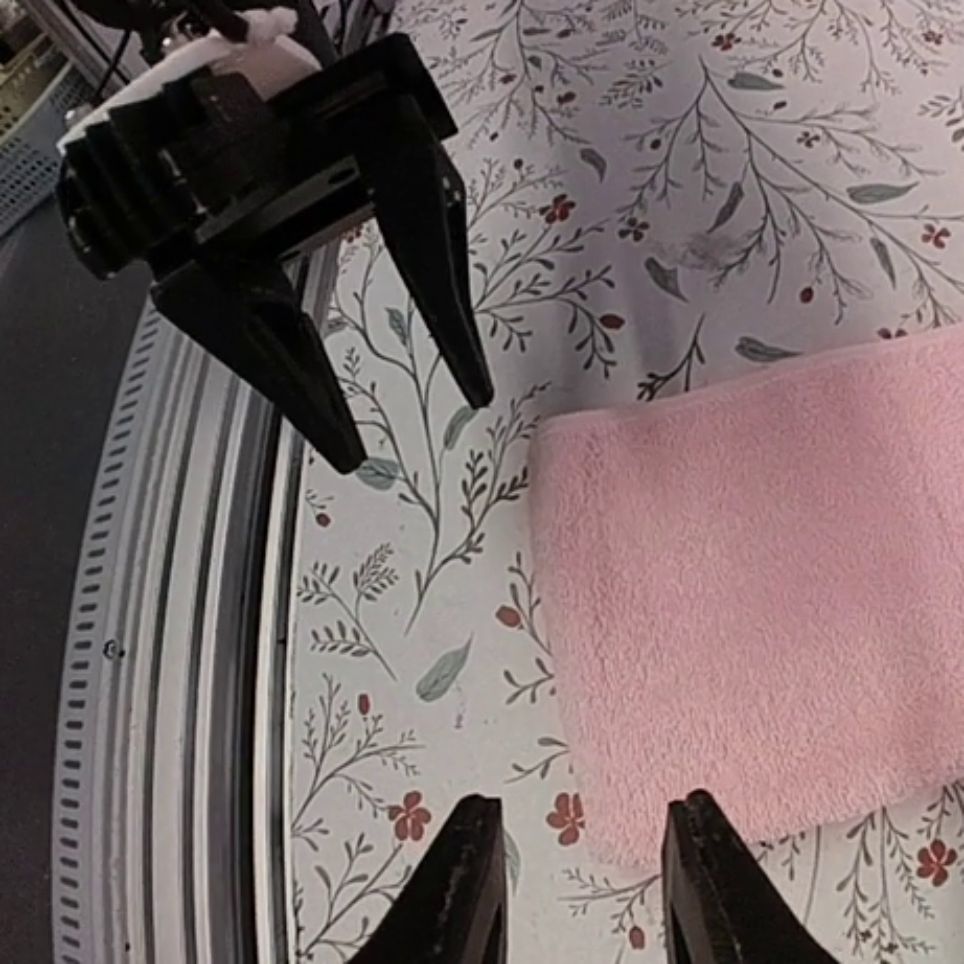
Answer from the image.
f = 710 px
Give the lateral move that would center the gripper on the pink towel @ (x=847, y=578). Probably 9.4 cm to the right.
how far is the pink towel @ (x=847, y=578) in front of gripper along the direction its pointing 12.9 cm or so.
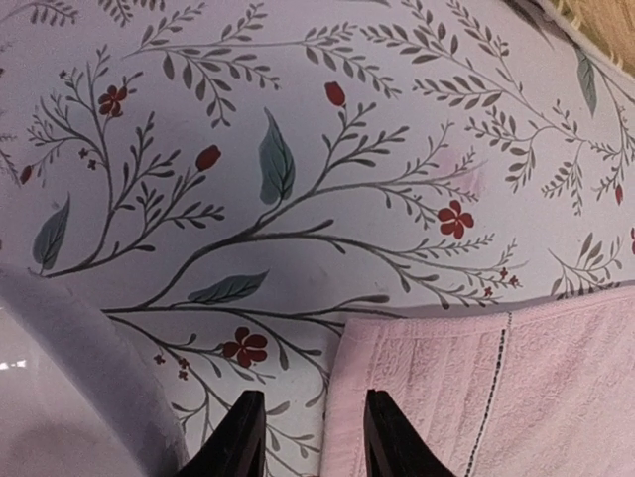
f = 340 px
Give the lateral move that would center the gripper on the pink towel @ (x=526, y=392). Probably 10.0 cm to the right.
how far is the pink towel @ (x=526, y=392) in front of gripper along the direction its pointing 2.0 cm or so.
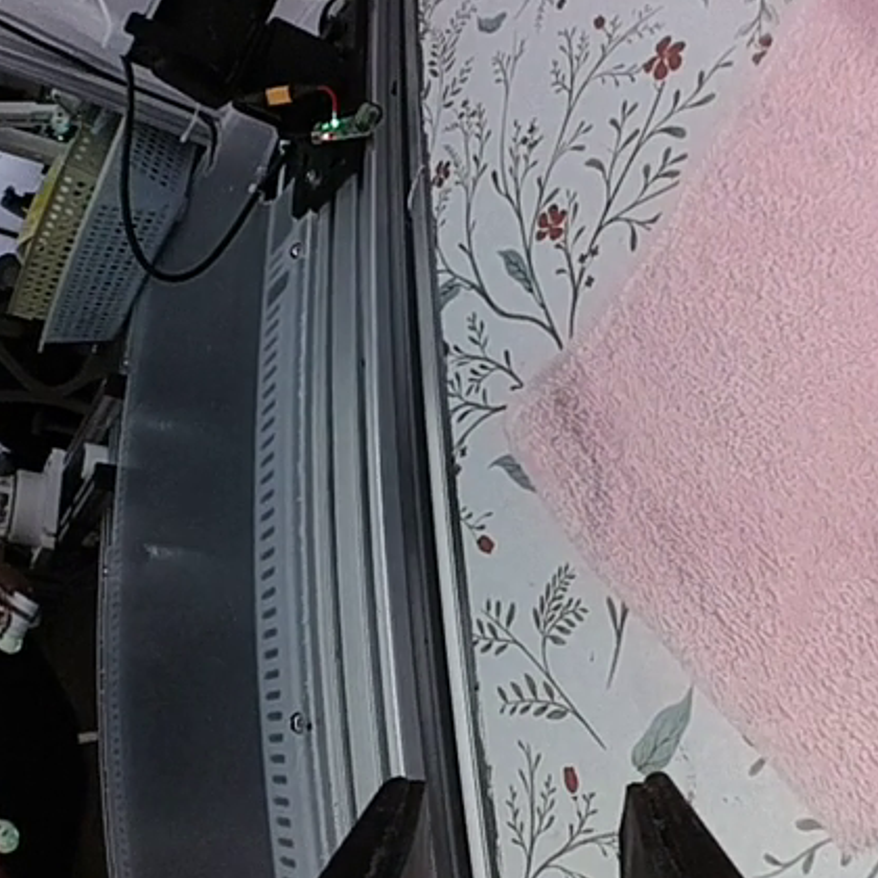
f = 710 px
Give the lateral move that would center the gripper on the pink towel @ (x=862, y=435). Probably 8.2 cm to the right.
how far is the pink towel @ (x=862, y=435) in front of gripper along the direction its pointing 8.0 cm or so.
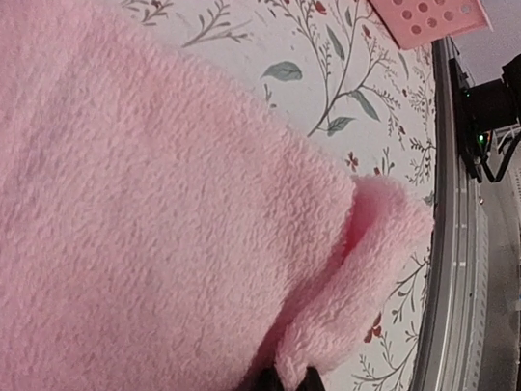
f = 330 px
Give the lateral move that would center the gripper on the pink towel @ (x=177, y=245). Probably 2.7 cm to the left.
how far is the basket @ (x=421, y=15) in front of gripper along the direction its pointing 20.6 cm or so.
